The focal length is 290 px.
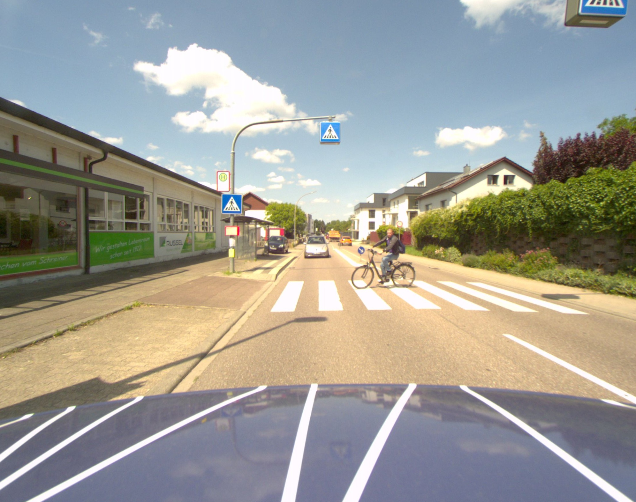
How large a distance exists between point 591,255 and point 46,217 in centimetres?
2085

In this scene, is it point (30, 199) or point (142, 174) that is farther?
point (142, 174)

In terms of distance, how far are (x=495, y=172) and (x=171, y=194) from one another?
33.8 m

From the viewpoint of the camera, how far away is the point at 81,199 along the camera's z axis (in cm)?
979

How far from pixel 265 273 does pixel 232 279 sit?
64.8 inches

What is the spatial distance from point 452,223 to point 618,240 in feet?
28.7

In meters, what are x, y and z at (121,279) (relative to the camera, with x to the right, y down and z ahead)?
(-6.68, 0.96, 9.83)

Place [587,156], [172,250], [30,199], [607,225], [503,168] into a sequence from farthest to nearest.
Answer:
[503,168]
[172,250]
[587,156]
[30,199]
[607,225]

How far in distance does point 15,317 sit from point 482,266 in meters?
15.8

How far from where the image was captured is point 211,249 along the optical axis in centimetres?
2202

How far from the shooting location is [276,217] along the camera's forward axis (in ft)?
169

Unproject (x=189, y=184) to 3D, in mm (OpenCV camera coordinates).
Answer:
(-7352, -3804, 16349)

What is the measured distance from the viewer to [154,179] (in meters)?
14.1

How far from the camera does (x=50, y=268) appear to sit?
883 centimetres

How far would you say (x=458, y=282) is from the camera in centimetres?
1073

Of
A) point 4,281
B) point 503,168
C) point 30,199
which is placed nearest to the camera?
point 4,281

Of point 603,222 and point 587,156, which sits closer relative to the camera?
point 603,222

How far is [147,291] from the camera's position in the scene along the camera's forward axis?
25.7 feet

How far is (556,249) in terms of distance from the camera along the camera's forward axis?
11.1 meters

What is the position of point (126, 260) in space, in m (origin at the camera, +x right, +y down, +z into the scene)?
(-8.15, 0.39, 12.26)

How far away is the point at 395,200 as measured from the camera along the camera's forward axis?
65.8 metres

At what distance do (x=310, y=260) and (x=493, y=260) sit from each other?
10.5m

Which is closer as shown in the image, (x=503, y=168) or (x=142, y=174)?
(x=142, y=174)
